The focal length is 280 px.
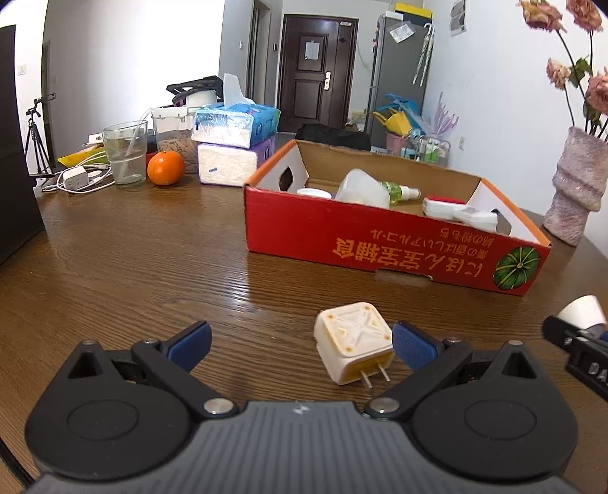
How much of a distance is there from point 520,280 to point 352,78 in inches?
177.45

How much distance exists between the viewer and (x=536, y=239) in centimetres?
24.0

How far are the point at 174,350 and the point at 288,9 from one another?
4916mm

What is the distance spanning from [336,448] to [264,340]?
0.510ft

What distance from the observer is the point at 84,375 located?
0.067 m

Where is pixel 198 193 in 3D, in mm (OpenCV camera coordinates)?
(-153, -88, 396)

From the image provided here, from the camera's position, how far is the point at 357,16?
10.305ft

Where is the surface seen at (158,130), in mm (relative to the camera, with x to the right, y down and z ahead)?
(-260, -221, 430)

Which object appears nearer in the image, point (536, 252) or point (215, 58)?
point (536, 252)

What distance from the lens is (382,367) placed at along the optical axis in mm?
171

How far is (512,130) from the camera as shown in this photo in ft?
3.152

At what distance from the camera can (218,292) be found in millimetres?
231

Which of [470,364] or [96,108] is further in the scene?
[96,108]

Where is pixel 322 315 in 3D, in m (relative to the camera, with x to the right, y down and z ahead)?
(0.012, 0.039, 0.178)

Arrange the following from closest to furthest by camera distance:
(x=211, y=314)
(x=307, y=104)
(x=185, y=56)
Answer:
(x=211, y=314) < (x=185, y=56) < (x=307, y=104)

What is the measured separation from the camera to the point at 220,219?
1.105 ft

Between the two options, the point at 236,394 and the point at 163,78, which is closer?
the point at 236,394

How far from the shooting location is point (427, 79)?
7.444 ft

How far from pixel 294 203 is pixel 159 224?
0.605ft

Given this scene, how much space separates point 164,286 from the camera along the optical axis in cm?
23.0

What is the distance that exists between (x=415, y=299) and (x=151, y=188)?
41.0 cm

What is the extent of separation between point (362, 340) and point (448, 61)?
2.494 m

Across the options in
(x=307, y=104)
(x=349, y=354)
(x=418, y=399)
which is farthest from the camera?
(x=307, y=104)
